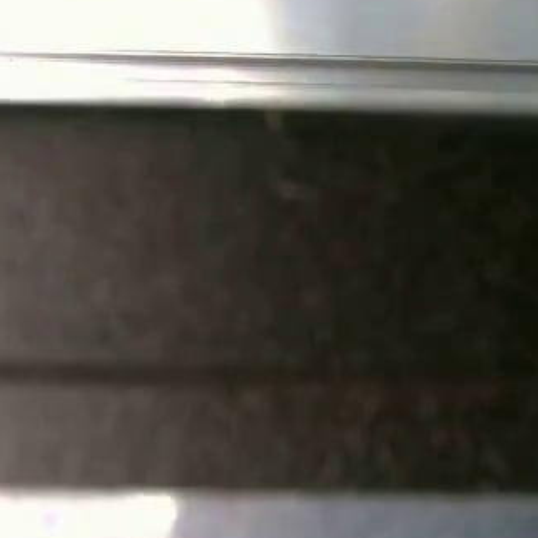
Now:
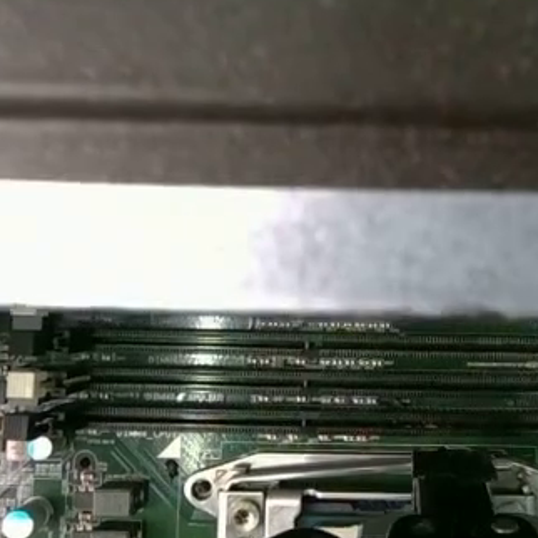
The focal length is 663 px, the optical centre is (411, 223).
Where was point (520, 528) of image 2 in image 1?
out of view
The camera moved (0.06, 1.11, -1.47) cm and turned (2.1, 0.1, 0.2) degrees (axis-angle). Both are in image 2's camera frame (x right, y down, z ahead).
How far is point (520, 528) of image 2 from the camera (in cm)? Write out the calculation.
Match in image 1: out of view, so can't triangulate
Depth ≈ 11.4 cm
